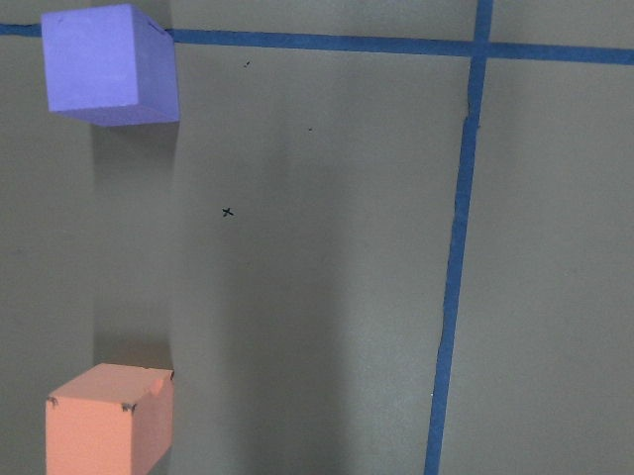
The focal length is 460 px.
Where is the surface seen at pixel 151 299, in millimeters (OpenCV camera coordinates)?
(-126, 48, 346)

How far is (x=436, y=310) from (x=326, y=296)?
7.8 centimetres

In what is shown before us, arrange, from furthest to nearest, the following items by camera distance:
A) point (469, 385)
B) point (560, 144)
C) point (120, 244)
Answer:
1. point (120, 244)
2. point (469, 385)
3. point (560, 144)

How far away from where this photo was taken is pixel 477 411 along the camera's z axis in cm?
32.5

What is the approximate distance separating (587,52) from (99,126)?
0.343 metres

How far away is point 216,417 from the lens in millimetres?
348

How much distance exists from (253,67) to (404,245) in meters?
0.165

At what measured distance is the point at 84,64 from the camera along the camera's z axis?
27.5 cm

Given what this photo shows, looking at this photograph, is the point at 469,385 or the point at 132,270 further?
the point at 132,270

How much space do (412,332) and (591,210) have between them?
0.146 metres

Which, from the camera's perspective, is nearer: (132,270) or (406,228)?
(406,228)

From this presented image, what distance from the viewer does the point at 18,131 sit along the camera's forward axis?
0.348 m

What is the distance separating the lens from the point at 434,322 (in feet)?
1.060

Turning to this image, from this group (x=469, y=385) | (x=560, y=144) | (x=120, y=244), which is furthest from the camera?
(x=120, y=244)

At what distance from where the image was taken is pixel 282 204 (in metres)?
0.329

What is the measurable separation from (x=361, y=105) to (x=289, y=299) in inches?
5.77

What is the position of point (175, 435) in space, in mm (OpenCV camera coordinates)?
(-110, 154, 353)

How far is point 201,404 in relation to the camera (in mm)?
348

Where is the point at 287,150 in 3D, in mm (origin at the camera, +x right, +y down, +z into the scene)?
(-22, -61, 325)

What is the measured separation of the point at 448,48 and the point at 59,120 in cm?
28.6

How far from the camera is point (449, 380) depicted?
1.067ft

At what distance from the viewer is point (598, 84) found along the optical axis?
0.298 m
